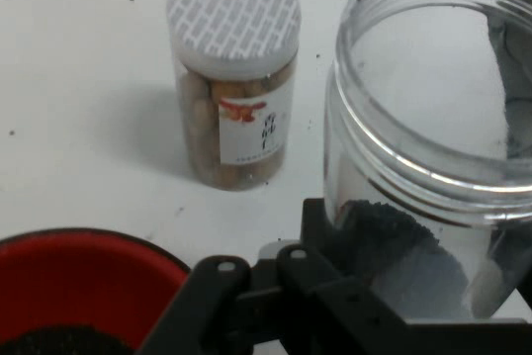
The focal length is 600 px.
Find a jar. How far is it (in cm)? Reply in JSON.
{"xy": [233, 16], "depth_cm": 28.6}
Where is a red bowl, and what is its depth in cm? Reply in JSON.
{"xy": [111, 282], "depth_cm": 28.6}
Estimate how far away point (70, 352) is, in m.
0.293
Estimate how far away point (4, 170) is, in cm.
35.8
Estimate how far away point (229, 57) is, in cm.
27.0
